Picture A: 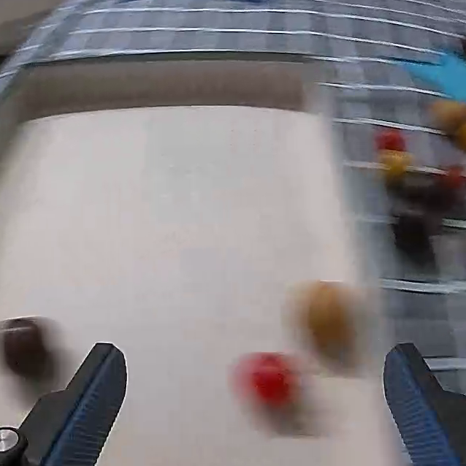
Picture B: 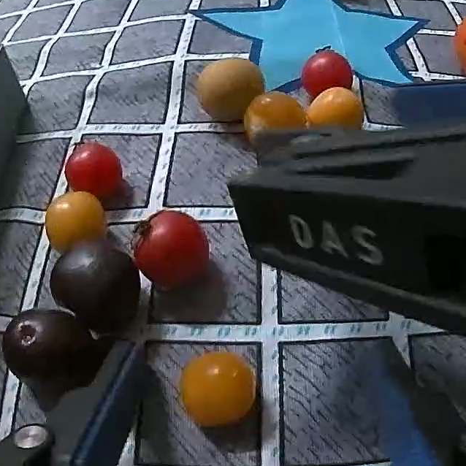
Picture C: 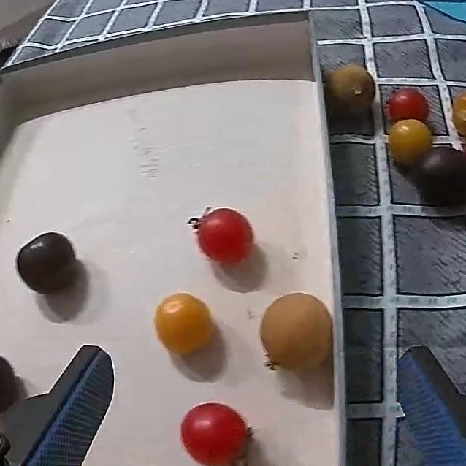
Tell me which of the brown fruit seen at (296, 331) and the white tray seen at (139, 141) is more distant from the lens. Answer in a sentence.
The white tray sits farther back.
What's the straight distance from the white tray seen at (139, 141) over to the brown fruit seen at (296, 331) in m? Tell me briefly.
Best guess: 0.143 m.
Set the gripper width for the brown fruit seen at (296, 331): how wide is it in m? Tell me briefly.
Just about 0.024 m.
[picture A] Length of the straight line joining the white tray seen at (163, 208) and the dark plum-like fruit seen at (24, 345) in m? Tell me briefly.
Close to 0.104 m.
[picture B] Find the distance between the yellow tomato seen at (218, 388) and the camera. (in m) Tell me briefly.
0.106 m from the camera.
